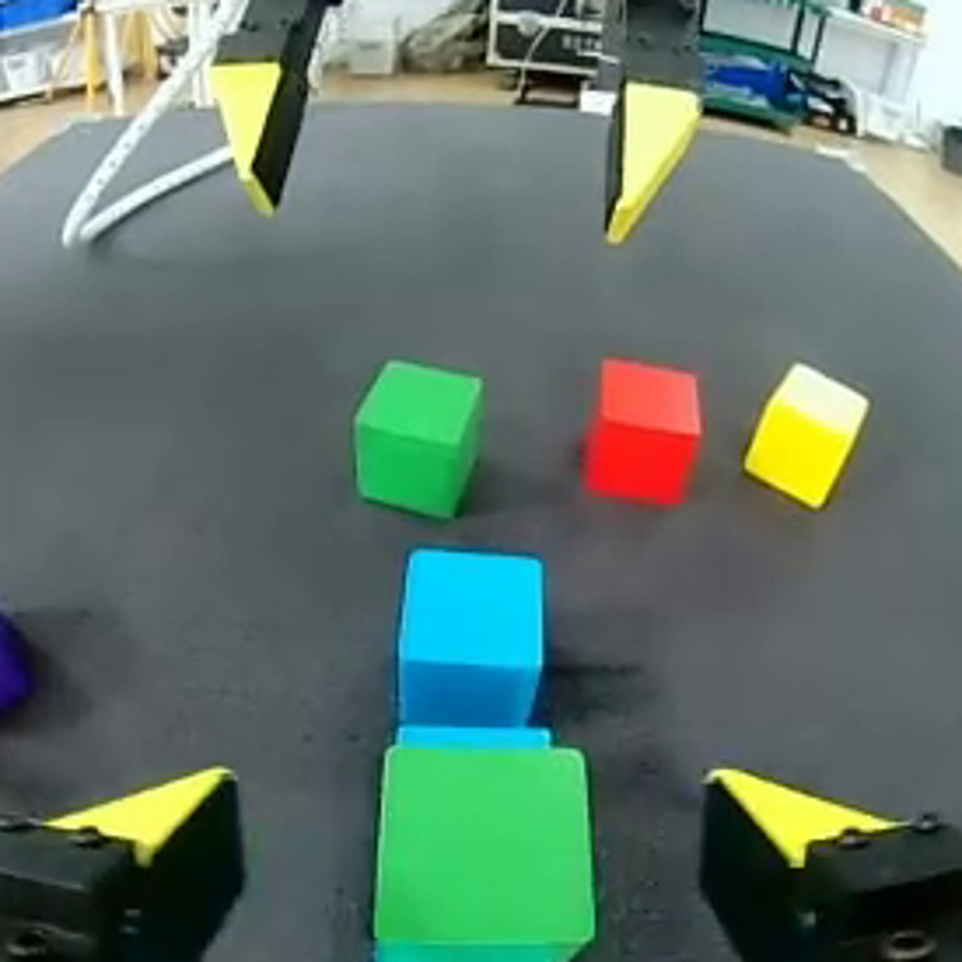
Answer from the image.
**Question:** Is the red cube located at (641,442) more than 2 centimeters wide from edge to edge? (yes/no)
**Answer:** Yes.

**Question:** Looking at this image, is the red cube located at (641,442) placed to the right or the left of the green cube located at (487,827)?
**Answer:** Right.

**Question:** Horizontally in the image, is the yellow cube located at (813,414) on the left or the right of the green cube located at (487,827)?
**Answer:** Right.

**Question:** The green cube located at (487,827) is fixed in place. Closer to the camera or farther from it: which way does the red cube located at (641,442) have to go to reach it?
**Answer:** Closer.

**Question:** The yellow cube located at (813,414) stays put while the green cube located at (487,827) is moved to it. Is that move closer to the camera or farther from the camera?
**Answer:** Farther.

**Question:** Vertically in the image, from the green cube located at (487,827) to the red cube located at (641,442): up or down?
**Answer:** Up.

